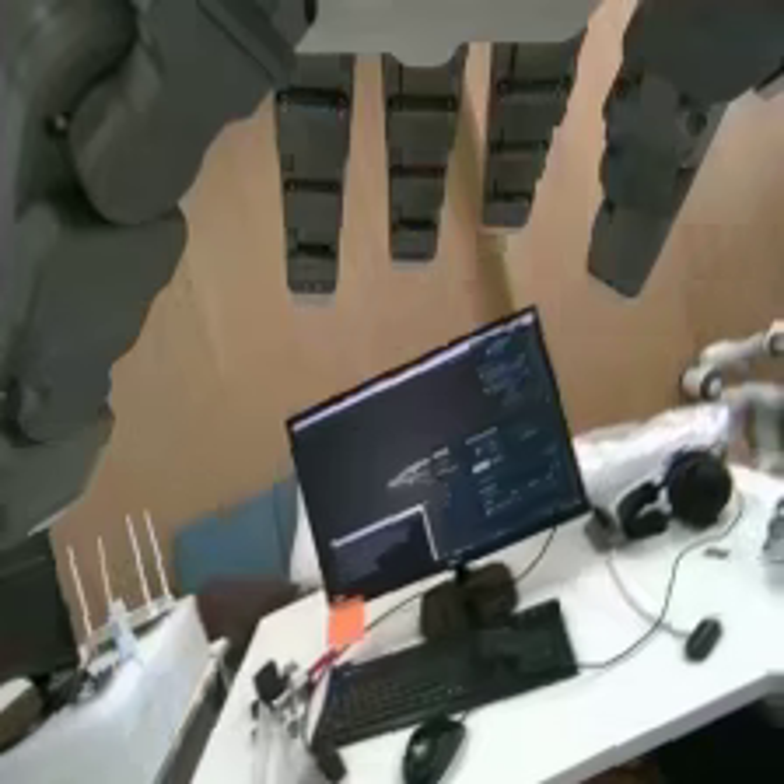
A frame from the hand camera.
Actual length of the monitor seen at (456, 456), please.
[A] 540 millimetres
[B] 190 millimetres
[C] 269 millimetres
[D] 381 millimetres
A
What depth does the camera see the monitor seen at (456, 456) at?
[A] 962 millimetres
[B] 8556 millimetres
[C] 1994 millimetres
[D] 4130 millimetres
A
